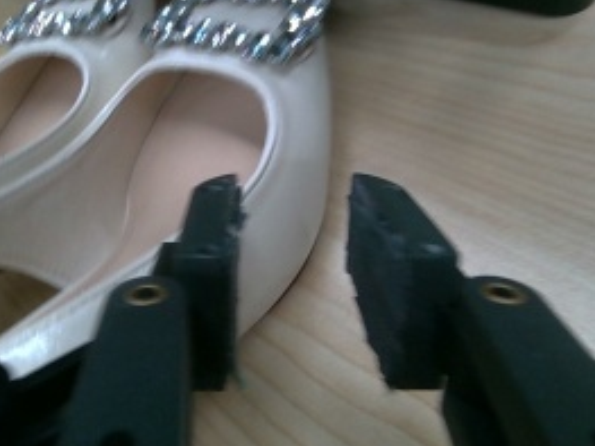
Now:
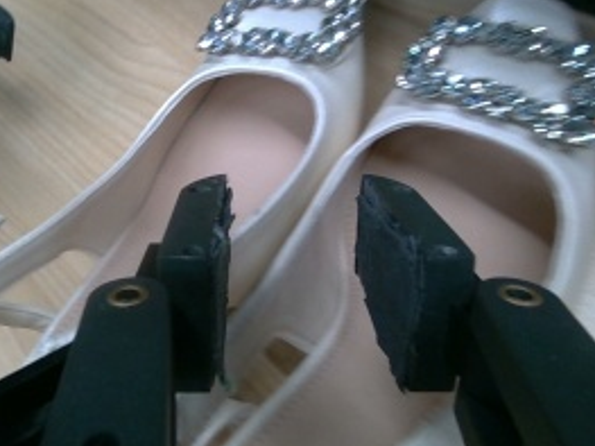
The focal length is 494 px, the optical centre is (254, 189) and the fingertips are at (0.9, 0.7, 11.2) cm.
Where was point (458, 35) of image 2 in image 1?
out of view
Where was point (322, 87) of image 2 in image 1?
[89, 55]
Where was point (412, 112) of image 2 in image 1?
[155, 60]
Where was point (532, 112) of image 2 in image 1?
[245, 41]
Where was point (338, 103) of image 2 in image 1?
[106, 68]
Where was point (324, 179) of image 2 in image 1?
[85, 128]
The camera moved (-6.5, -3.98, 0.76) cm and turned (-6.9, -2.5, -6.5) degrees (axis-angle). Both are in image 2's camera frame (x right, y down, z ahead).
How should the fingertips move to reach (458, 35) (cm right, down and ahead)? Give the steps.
Match in image 1: out of view, so can't triangulate
Depth ~ 15.3 cm
Right of the camera = (x - centre x) * depth / focal length = (458 - 254) * 15.3 / 494 = 6.3 cm
Down from the camera = (y - centre y) * depth / focal length = (35 - 189) * 15.3 / 494 = -4.8 cm
From the fingertips = (right, down, depth) - fingertips = (6.3, -4.8, 15.3) - (0.9, 0.7, 11.2) = (5.4, -5.5, 4.1) cm
Between the fingers? no
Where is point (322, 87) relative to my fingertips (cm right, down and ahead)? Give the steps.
Match in image 1: (89, 55)
Lens distortion: small
With the camera's turn undone = (89, 55) rotated by (6.9, 2.5, 6.5) degrees = (126, -26)
Disparity in x = 126 - 322 = -196 px
Pixels from centre = 126 - 254 = -128 px
Depth = (focal length * move right - pixels from centre * move ahead) / disparity = (494 * (-6.5) - (-128) * 0.76) / (-196) = (-3211 - (-97.28)) / (-196) = -3113.72 / (-196) = 15.9 cm
Right of the camera = (x - centre x) * depth / focal length = (322 - 254) * 15.9 / 494 = 2.2 cm
Down from the camera = (y - centre y) * depth / focal length = (87 - 189) * 15.9 / 494 = -3.3 cm
From the fingertips = (right, down, depth) - fingertips = (2.2, -3.3, 15.9) - (0.9, 0.7, 11.2) = (1.3, -4.0, 4.7) cm
Between the fingers? no
